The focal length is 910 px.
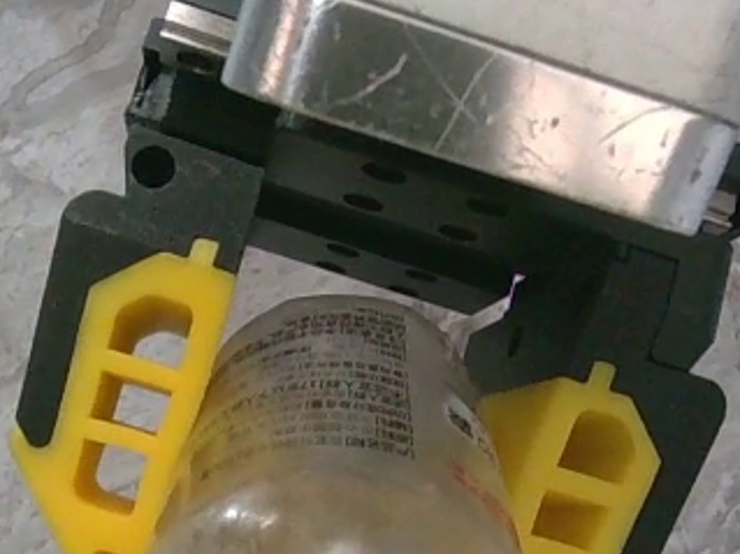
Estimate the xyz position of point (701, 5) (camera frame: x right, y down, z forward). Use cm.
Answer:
(2.5, -2.0, 7.1)

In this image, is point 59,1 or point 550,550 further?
point 59,1

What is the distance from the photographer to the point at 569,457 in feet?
0.470

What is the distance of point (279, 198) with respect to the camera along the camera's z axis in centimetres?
16.8

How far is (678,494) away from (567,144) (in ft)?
0.277

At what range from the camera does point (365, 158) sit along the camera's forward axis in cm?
13.2

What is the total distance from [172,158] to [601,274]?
65mm

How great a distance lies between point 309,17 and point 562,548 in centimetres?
9.7

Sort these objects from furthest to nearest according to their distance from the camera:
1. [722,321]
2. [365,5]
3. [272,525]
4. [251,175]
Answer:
[722,321] > [251,175] > [272,525] > [365,5]

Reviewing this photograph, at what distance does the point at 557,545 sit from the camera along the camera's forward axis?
13.7 cm

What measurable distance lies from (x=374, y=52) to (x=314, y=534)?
0.162ft

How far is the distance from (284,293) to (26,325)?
112 millimetres

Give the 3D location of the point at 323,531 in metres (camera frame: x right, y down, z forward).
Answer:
(-0.005, 0.027, 0.093)

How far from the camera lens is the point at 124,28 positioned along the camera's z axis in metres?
0.397

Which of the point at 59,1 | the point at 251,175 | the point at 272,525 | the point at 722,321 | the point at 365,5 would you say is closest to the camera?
the point at 365,5

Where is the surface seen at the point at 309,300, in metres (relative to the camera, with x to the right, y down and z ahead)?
(-0.010, 0.004, 0.141)

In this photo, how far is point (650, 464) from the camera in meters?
0.137

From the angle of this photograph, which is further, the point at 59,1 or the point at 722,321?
the point at 722,321

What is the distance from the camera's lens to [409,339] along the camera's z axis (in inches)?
5.22

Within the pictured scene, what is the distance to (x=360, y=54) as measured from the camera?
7.0cm

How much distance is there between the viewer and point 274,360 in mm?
125

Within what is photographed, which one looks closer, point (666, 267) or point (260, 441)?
point (260, 441)

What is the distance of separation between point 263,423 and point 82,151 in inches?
11.22
